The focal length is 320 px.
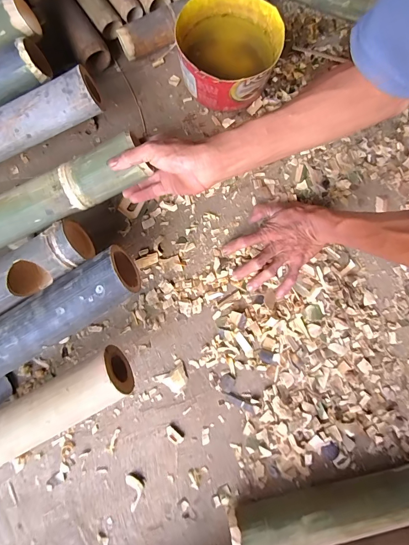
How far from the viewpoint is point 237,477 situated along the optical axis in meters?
0.511

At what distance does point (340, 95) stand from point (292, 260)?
0.239 metres

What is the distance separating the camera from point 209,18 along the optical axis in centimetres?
43.3

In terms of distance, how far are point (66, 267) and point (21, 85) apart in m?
0.245

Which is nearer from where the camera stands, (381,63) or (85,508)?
(381,63)

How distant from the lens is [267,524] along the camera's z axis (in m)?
0.464

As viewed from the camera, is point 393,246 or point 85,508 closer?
point 393,246

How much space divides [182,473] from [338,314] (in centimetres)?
30.9

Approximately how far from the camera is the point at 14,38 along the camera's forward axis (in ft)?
1.170

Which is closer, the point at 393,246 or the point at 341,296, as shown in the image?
the point at 393,246

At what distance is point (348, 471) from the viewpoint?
515 millimetres

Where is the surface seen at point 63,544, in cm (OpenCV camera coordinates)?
(-18.6, 34.3, 50.5)

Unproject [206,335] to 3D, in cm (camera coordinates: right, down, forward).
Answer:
(0.3, 8.3, 50.4)

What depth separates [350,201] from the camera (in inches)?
19.92

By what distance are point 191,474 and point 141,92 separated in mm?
576

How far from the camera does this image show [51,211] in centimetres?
39.1

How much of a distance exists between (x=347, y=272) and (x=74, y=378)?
396mm

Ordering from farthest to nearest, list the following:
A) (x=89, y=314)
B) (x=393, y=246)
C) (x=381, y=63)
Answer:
(x=89, y=314)
(x=393, y=246)
(x=381, y=63)

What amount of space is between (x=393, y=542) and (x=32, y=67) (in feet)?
2.428

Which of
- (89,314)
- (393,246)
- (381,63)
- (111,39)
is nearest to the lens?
(381,63)

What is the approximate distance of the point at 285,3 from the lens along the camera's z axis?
0.471 metres

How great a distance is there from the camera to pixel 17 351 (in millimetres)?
397

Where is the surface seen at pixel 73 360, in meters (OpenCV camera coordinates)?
(-0.191, 0.118, 0.501)
